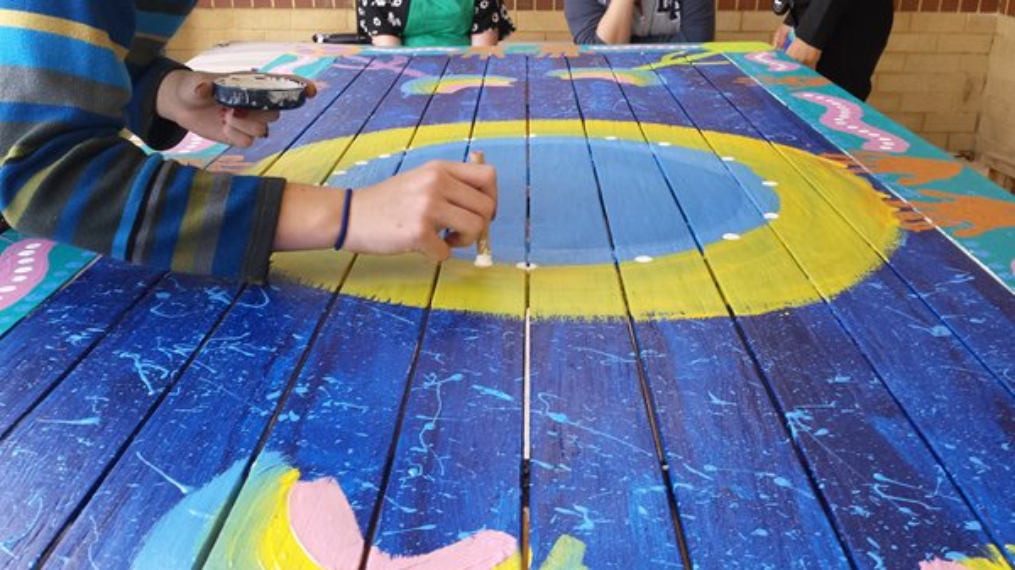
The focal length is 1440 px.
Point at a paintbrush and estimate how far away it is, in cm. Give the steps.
Position in the image: (486, 230)
Edges: (476, 151), (484, 266)
Span in the image = sqrt((484 - 476)**2 + (266 - 151)**2) = 115 px
Physical span ~ 8.9 cm
Depth = focal length * physical span / span in the image = 1440 * 8.9 / 115 = 111.4 cm
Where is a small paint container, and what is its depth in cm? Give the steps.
Position in the image: (259, 92)
Edges: (215, 90), (305, 93)
Span in the image = sqrt((305 - 215)**2 + (93 - 90)**2) = 90 px
Physical span ~ 7.5 cm
Depth = focal length * physical span / span in the image = 1440 * 7.5 / 90 = 120.0 cm
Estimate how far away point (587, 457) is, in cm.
88.5
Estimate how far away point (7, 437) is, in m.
0.903
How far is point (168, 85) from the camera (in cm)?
130.9
